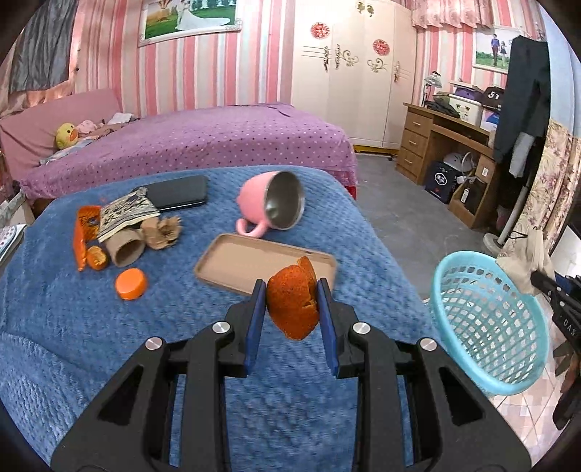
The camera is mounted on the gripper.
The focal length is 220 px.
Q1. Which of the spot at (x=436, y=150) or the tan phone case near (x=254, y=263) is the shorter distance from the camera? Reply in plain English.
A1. Of the two, the spot at (x=436, y=150) and the tan phone case near (x=254, y=263), the one nearest the camera is the tan phone case near (x=254, y=263).

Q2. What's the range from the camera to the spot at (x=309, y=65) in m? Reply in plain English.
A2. The depth of the spot at (x=309, y=65) is 1.84 m.

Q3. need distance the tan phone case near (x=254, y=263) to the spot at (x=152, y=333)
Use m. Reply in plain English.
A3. The distance of the tan phone case near (x=254, y=263) from the spot at (x=152, y=333) is about 0.14 m.

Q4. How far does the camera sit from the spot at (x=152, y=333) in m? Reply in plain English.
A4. The camera is separated from the spot at (x=152, y=333) by 0.17 m.

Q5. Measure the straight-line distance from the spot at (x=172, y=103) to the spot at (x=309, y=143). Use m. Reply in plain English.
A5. The Euclidean distance from the spot at (x=172, y=103) to the spot at (x=309, y=143) measures 2.36 m.

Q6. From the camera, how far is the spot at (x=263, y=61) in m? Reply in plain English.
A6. The picture puts the spot at (x=263, y=61) at a depth of 2.18 m.

